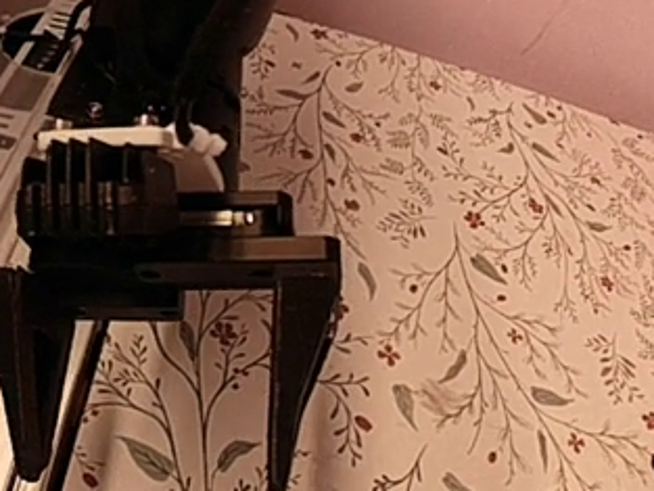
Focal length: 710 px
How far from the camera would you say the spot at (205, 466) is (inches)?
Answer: I'd estimate 13.9 in.
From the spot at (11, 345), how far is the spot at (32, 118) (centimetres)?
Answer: Just about 29.7 cm.
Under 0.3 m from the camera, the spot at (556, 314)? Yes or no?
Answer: no
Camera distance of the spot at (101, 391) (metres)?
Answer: Close to 0.359 m.
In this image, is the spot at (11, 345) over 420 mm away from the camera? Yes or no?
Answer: no
